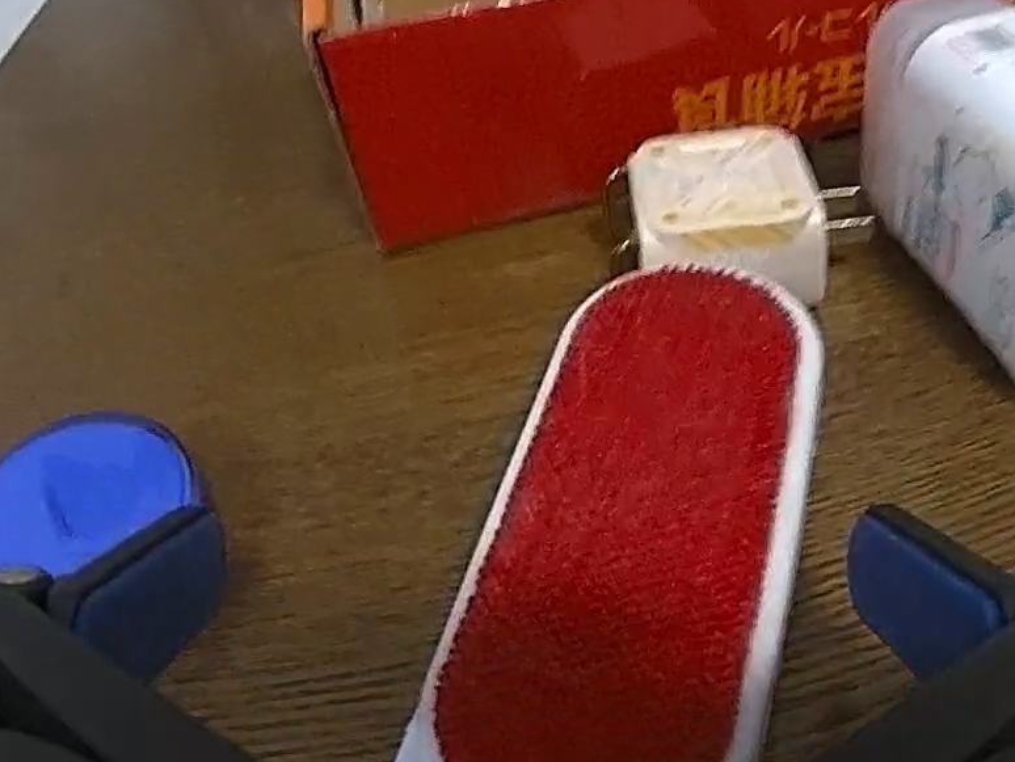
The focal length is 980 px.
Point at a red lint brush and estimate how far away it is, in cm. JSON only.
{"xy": [637, 541], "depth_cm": 15.8}
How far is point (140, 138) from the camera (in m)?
0.363
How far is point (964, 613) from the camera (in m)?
0.101
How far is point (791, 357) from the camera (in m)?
0.186
